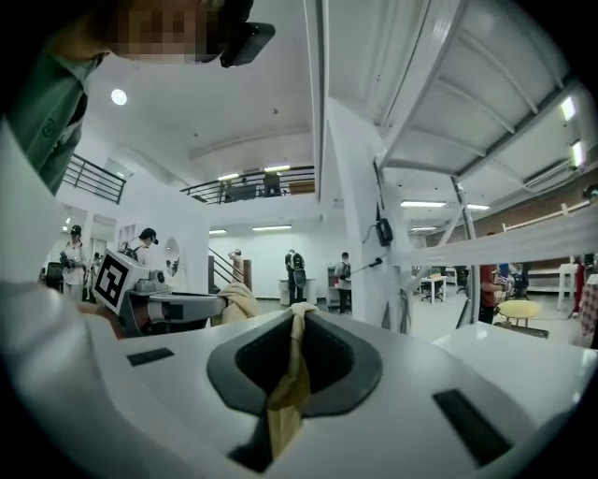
Query: Let me know the depth of the railed balcony at pixel 252,190. Measure in m. Digits only.
Result: 3.71
Query: Let me know the depth of the thick white pillar at pixel 361,224. Measure in m. Digits only.
Result: 0.60
Query: Let me know the depth of the spot at 277,181. Measure in m. Digits only.
Result: 3.74
Query: Let me know the depth of the spot at 232,292. Measure in m. Digits only.
Result: 0.19
